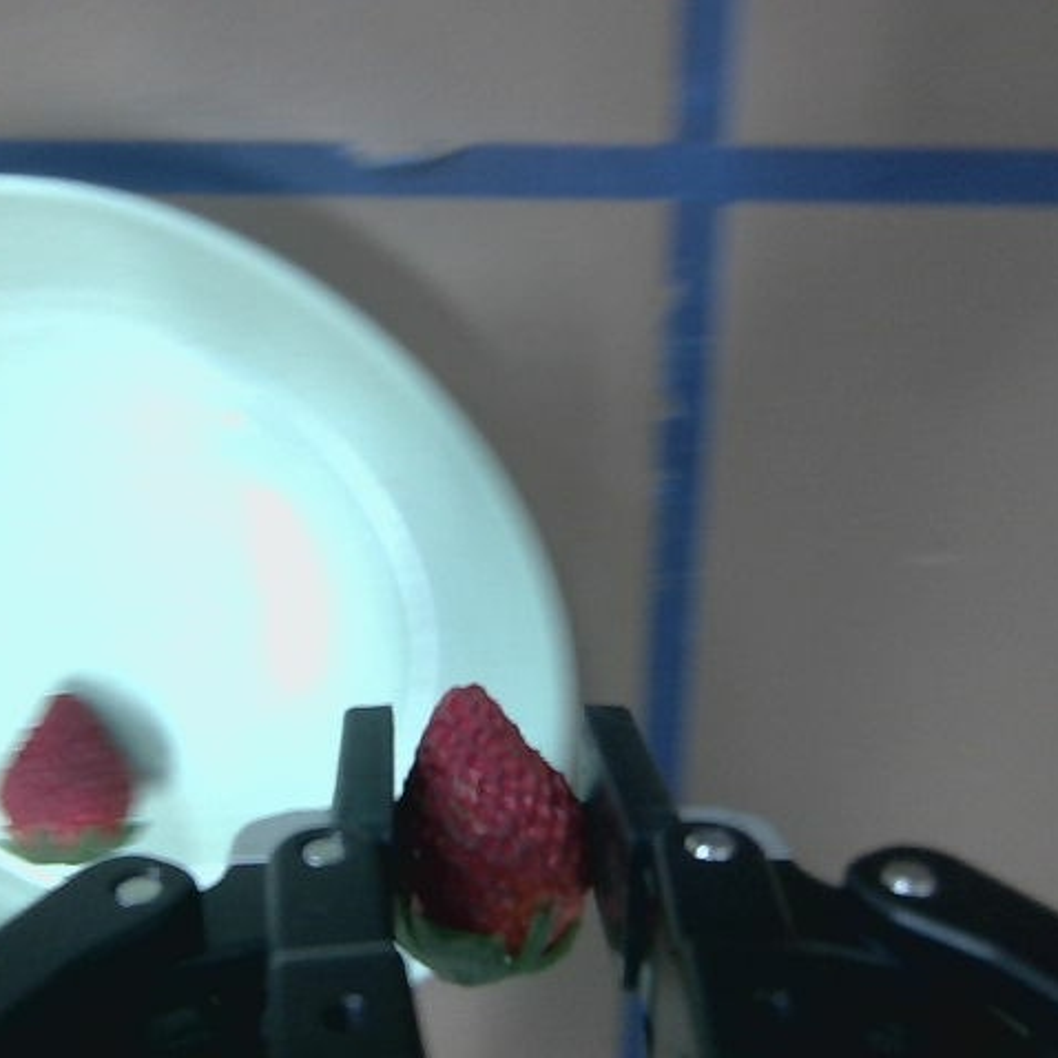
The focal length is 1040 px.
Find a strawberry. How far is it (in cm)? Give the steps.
Location: (483, 824)
Edge pixels: (492, 980), (501, 708)
Size in pixels = √((501 − 492)² + (980 − 708)²) = 272 px
Physical size ≈ 3.7 cm
Depth = focal length × physical size ÷ size in pixels = 1040 × 3.7 ÷ 272 = 14.1 cm
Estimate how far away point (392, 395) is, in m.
0.197
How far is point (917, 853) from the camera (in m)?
0.108
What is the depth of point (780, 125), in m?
0.184
